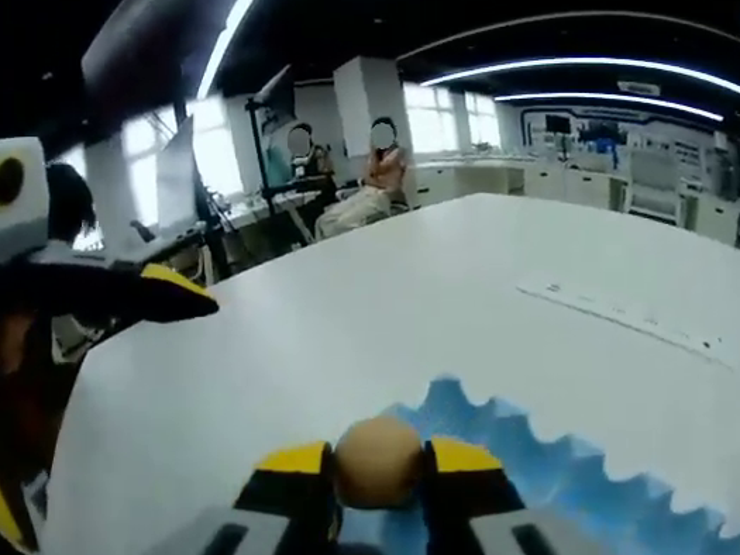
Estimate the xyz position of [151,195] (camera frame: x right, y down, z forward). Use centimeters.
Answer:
(-300.5, -121.8, 316.7)

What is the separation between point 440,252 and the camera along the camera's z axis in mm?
461

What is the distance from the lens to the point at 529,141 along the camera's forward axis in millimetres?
5857

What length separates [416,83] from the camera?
4.88m

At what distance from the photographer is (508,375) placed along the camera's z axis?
19.5 cm

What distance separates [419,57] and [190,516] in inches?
208.78

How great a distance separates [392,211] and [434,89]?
4.56 metres

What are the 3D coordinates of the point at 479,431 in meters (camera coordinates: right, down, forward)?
(0.059, 0.081, 0.134)

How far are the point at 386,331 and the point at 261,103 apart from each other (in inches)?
74.18

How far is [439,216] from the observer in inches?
27.98

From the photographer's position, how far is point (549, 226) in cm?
52.7

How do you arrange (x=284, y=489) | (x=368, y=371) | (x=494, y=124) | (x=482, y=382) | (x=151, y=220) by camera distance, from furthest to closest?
(x=494, y=124) → (x=151, y=220) → (x=368, y=371) → (x=482, y=382) → (x=284, y=489)

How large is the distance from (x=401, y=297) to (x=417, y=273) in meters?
0.07

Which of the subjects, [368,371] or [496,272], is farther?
[496,272]

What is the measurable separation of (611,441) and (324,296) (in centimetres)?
34.7

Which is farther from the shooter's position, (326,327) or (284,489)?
(326,327)

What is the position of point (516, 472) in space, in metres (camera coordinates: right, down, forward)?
(0.072, 0.094, 0.109)

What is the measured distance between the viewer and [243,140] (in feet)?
12.55

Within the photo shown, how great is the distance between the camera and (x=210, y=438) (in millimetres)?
179

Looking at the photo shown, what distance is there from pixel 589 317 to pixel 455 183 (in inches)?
115.16

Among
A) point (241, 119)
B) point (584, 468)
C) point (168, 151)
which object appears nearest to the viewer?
point (584, 468)

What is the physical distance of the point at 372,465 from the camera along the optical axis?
9.9cm
